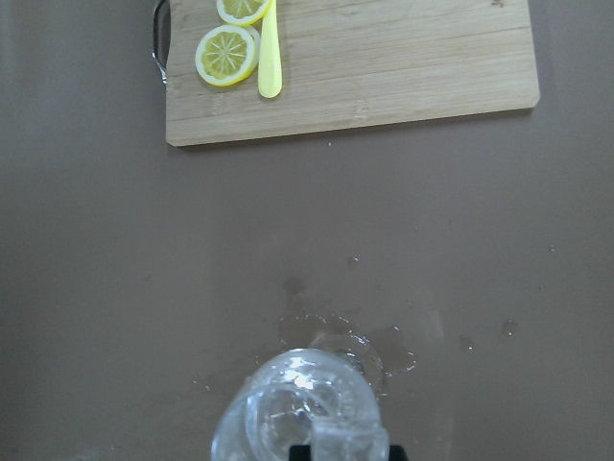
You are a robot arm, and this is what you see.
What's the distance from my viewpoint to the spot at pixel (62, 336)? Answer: 432 mm
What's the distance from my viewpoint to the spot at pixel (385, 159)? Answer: 392 mm
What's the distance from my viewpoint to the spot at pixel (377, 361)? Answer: 369 mm
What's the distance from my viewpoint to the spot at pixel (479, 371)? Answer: 353 mm
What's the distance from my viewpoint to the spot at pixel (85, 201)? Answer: 447 mm
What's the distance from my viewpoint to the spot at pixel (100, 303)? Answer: 429 mm
